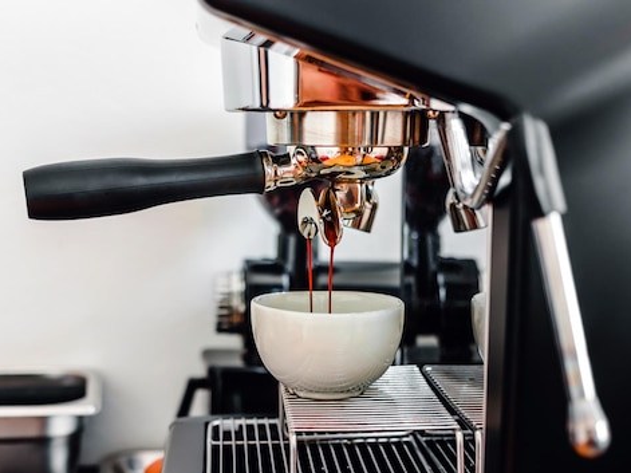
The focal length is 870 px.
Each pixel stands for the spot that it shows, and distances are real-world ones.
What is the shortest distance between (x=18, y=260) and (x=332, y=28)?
59 centimetres

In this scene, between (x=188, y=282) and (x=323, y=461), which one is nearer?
(x=323, y=461)

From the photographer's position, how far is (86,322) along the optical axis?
86cm

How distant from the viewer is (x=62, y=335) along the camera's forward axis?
0.86 meters

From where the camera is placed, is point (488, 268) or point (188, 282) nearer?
point (488, 268)

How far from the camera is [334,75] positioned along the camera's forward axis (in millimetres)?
458

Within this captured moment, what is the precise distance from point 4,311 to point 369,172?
0.49 metres

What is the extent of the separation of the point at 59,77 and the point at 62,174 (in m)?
0.38

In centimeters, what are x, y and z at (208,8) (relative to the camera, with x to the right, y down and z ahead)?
(-4, -10, 36)

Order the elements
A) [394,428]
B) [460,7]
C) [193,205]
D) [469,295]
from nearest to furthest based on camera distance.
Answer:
[460,7]
[394,428]
[469,295]
[193,205]

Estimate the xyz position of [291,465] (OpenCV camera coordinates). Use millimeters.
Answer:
(-13, 120, 456)

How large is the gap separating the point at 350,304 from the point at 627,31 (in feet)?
1.00

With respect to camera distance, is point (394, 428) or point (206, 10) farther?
point (394, 428)

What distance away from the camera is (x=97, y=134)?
0.85m

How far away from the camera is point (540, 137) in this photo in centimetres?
34

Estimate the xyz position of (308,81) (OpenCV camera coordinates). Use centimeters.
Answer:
(0, -8, 47)

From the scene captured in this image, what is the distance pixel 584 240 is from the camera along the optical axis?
1.24 ft

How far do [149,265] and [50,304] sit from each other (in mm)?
103

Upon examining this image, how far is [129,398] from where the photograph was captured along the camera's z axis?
88 centimetres

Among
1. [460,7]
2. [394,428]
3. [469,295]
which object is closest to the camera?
[460,7]

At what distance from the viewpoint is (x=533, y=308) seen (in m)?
0.38

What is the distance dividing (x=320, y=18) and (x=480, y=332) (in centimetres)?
26

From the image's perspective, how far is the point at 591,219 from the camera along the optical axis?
0.38 metres
